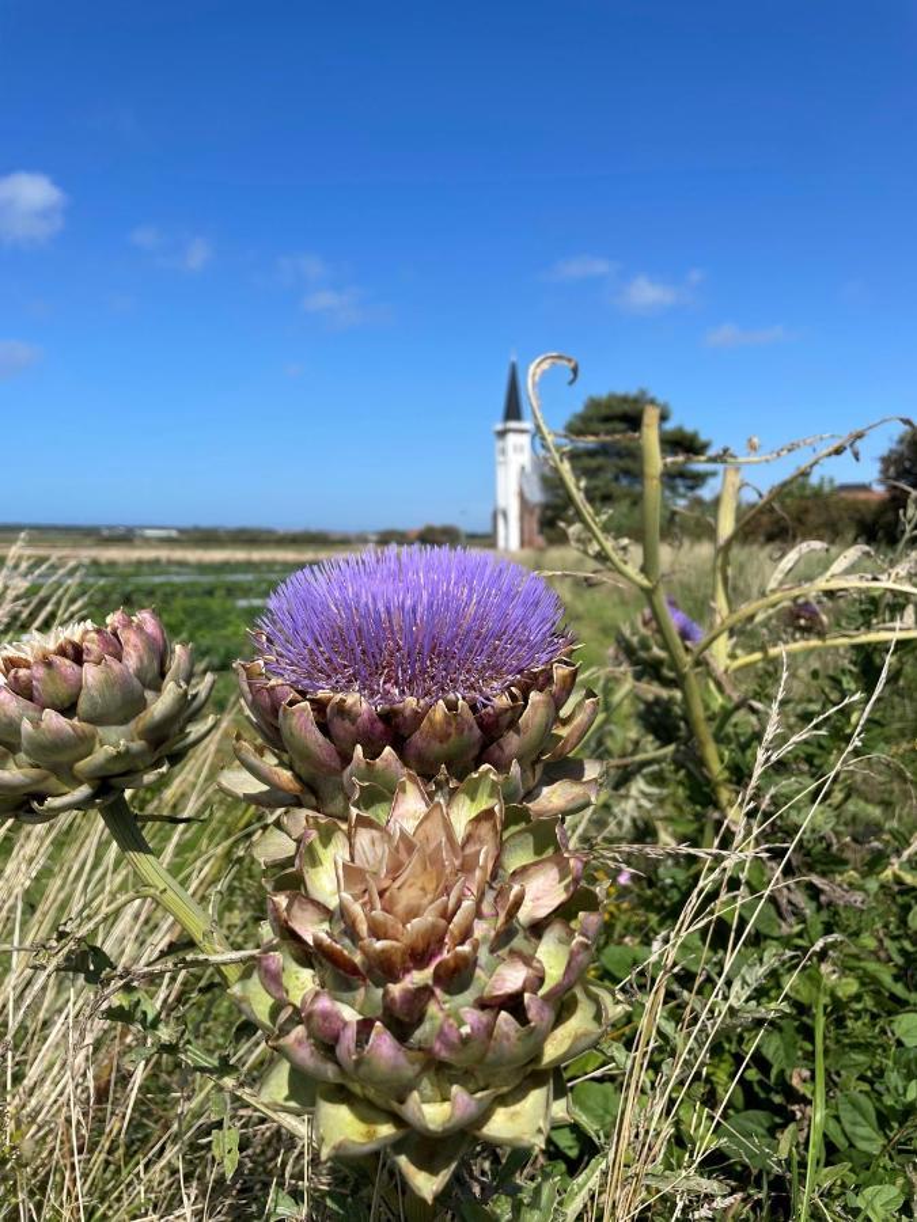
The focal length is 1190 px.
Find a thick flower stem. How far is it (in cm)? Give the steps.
Position in the image: (660, 603)
Opposite edges: (644, 408), (722, 811)
Size in pixels = √((722 - 644)² + (811 - 408)²) = 410 px
Actual size ≈ 33.0 cm
Depth = focal length × actual size / size in pixels = 1190 × 33.0 / 410 = 95.8 cm
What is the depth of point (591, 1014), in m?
0.526
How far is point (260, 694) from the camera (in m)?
0.658
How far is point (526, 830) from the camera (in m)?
0.558
